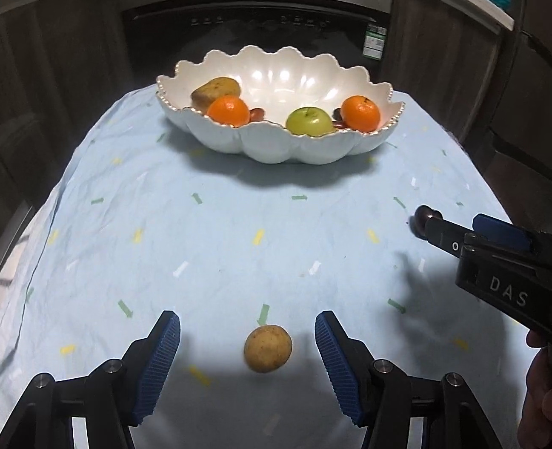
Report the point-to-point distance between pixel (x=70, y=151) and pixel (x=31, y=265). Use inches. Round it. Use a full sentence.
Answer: The distance separating pixel (x=70, y=151) and pixel (x=31, y=265) is roughly 13 inches.
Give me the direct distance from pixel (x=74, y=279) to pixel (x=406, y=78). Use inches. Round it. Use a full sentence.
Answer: As the crow flies, pixel (x=74, y=279) to pixel (x=406, y=78) is 28 inches.
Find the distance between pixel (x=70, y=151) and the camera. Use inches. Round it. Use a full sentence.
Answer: From the lens, pixel (x=70, y=151) is about 15 inches away.
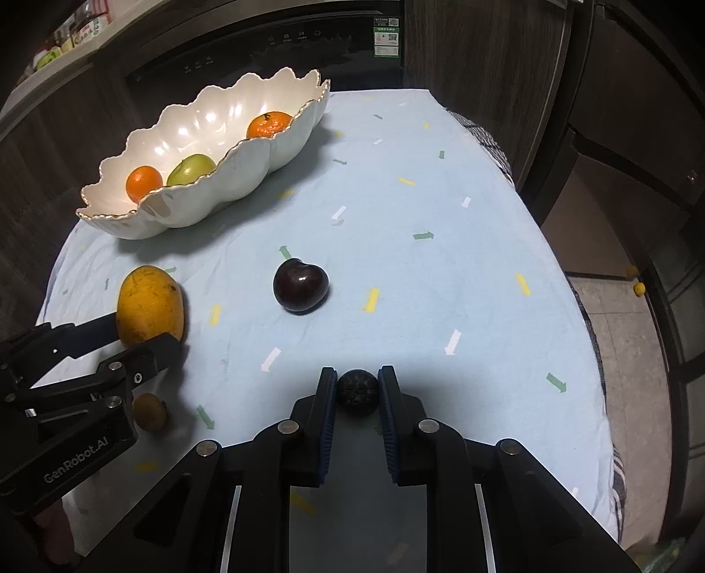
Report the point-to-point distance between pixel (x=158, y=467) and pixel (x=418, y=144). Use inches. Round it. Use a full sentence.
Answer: The distance separating pixel (x=158, y=467) and pixel (x=418, y=144) is roughly 13 inches.
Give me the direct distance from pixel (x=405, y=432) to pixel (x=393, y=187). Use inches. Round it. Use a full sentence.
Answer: As the crow flies, pixel (x=405, y=432) to pixel (x=393, y=187) is 7 inches.
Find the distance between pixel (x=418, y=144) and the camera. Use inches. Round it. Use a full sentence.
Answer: From the lens, pixel (x=418, y=144) is about 9 inches away.
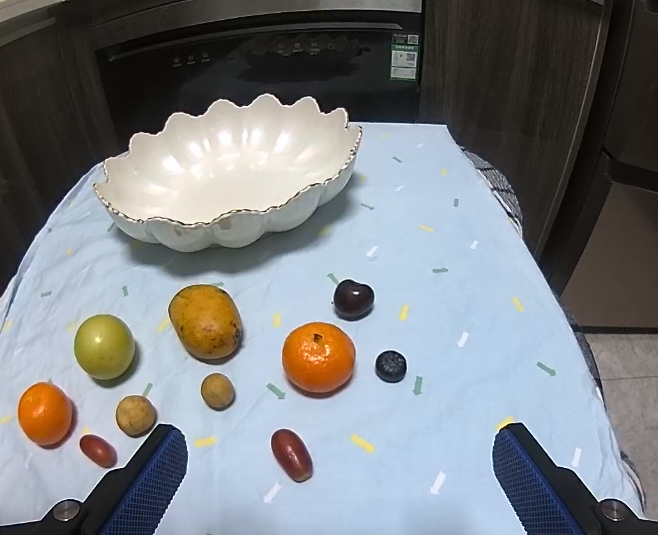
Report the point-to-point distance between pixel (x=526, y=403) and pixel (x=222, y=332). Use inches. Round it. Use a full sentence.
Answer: The distance separating pixel (x=526, y=403) and pixel (x=222, y=332) is roughly 8 inches.
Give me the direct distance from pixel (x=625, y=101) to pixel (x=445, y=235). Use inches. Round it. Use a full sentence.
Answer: As the crow flies, pixel (x=625, y=101) to pixel (x=445, y=235) is 19 inches.
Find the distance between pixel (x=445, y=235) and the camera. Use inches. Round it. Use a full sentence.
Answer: From the lens, pixel (x=445, y=235) is about 14 inches away.
